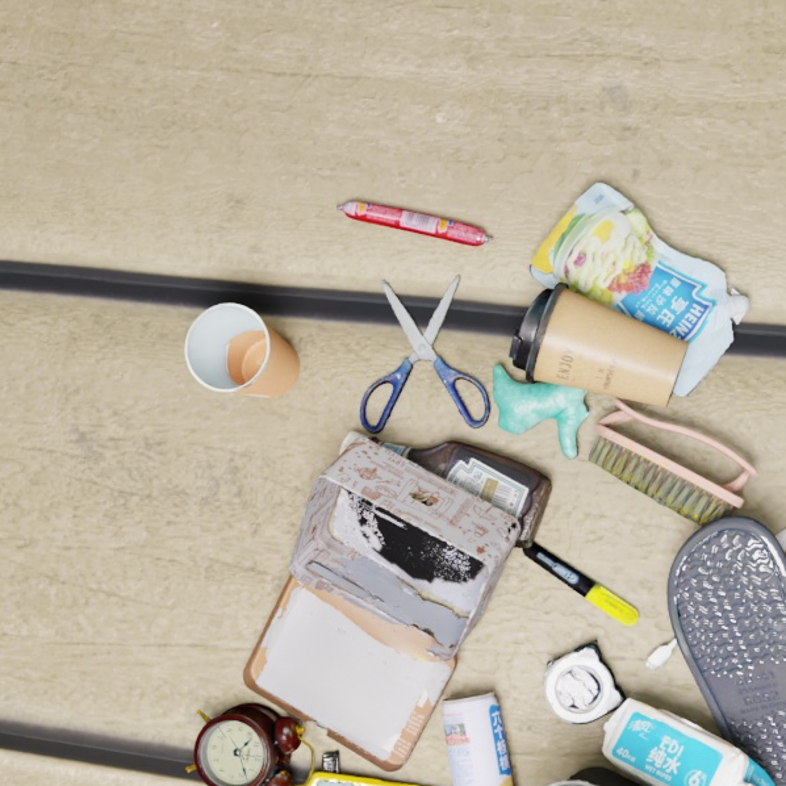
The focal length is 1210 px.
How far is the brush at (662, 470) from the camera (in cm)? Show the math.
Edge pixels: (598, 422), (744, 503)
Real span across the line of sight ≈ 14.8 cm
Span in the image = sqrt((744 - 598)^2 + (503 - 422)^2) = 167 px
Depth = focal length * real span / span in the image = 1210 * 14.8 / 167 = 107.2 cm
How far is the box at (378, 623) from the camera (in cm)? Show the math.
Edge pixels: (450, 444), (300, 718)
Real span across the line of sight ≈ 28.3 cm
Span in the image = sqrt((450 - 300)^2 + (718 - 444)^2) = 312 px
Depth = focal length * real span / span in the image = 1210 * 28.3 / 312 = 109.8 cm
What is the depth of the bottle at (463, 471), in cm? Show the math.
Edge pixels: (384, 443), (526, 545)
Real span across the line of sight ≈ 16.1 cm
Span in the image = sqrt((526 - 384)^2 + (545 - 443)^2) = 175 px
Depth = focal length * real span / span in the image = 1210 * 16.1 / 175 = 111.3 cm
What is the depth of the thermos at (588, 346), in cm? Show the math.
Edge pixels: (520, 324), (672, 391)
Real span across the line of sight ≈ 14.5 cm
Span in the image = sqrt((672 - 520)^2 + (391 - 324)^2) = 166 px
Depth = focal length * real span / span in the image = 1210 * 14.5 / 166 = 105.7 cm
